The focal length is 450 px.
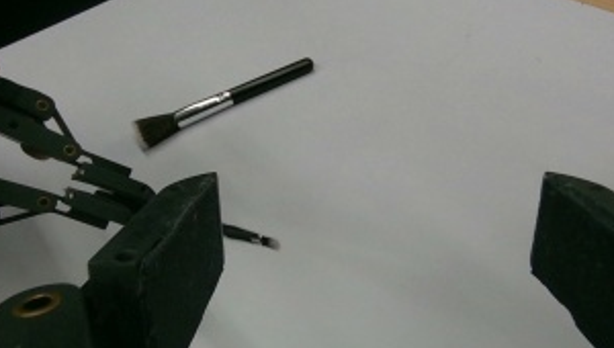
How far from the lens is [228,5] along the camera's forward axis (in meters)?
0.467

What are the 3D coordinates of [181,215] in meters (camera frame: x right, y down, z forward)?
(-0.022, 0.007, 0.079)

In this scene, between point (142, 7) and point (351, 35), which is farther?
point (142, 7)

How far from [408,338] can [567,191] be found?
0.510 feet

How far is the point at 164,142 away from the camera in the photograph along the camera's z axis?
0.344 m

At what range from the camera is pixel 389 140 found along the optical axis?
30.5 centimetres

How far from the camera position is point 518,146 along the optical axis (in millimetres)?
282

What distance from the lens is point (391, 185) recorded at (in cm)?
28.1

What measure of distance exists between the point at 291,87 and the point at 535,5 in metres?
0.229

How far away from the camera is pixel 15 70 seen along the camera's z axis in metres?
0.450

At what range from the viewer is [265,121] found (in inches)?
13.38

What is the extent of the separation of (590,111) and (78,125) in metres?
0.389

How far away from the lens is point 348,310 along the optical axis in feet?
0.765

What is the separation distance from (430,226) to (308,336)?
93 millimetres

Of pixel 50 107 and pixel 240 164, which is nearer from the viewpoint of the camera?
pixel 50 107

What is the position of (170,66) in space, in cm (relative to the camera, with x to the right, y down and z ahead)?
(-12.2, -9.7, 41.0)

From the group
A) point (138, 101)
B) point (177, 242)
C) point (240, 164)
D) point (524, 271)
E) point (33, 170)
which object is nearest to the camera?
point (177, 242)

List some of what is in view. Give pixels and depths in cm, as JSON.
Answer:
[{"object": "thicker black make-up brush", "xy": [222, 101], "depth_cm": 35.3}]
